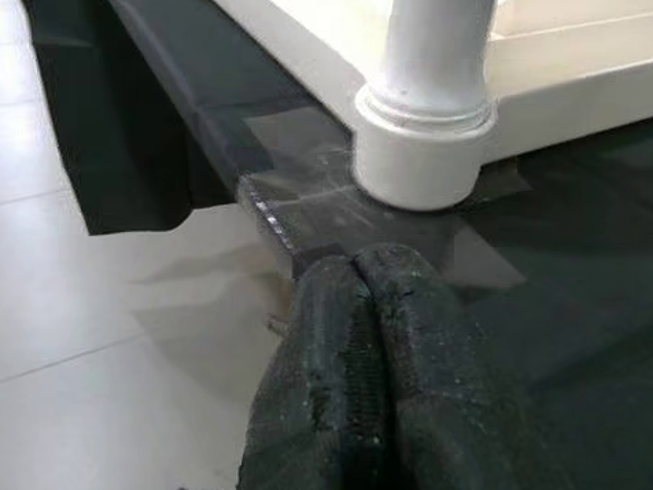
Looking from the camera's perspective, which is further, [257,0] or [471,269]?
[257,0]

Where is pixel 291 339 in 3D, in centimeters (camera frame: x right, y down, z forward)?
(-0.5, 1.3, 7.7)

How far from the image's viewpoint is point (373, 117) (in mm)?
198

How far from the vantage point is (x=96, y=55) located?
2.149 feet

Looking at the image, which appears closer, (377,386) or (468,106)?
(377,386)

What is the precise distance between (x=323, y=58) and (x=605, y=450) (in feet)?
0.626

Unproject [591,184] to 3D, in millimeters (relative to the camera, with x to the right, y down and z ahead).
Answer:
(111, -25, 233)

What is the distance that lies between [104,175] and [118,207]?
0.055 m

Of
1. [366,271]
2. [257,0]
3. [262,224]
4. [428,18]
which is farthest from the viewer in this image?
[257,0]

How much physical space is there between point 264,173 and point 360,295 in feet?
0.523

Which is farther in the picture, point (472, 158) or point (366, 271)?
point (472, 158)

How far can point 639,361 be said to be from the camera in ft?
0.550

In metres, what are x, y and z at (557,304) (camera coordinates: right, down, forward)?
(0.075, 0.019, 0.183)

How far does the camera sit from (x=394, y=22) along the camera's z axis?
0.596 feet

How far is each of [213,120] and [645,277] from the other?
0.630 feet

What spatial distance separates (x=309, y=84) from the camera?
0.277 meters

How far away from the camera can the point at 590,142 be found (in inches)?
10.15

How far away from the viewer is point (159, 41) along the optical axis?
33.1 cm

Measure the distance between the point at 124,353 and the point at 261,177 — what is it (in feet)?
2.442

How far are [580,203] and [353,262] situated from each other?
0.538ft

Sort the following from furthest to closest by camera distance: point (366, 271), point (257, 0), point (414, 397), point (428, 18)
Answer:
point (257, 0)
point (428, 18)
point (366, 271)
point (414, 397)

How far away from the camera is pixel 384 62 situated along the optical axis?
0.640 feet

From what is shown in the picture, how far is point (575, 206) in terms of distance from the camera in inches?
8.75
